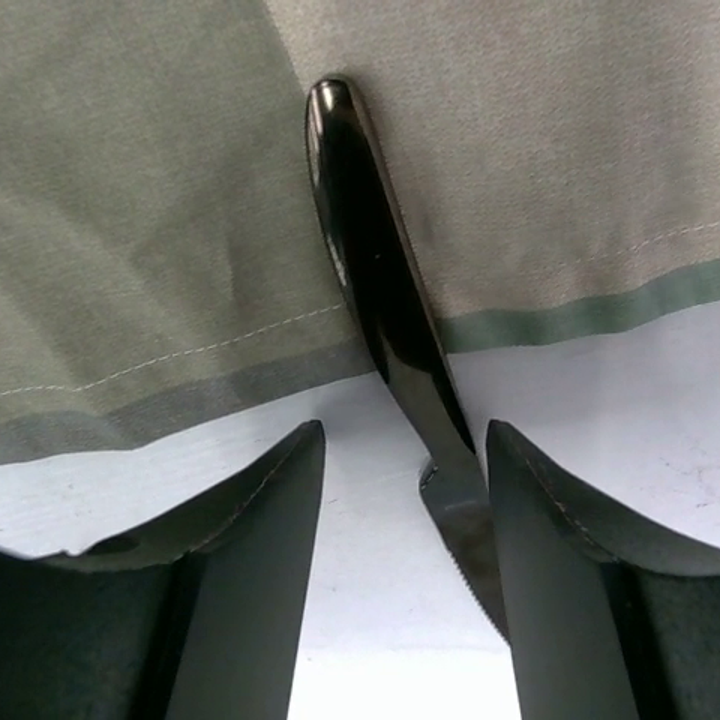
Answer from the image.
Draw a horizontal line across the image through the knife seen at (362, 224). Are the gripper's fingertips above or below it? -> Below
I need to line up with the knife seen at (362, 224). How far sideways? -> Left: 0.8 centimetres
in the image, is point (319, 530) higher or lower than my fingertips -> Lower
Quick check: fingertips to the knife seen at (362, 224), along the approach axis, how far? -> 1.2 centimetres
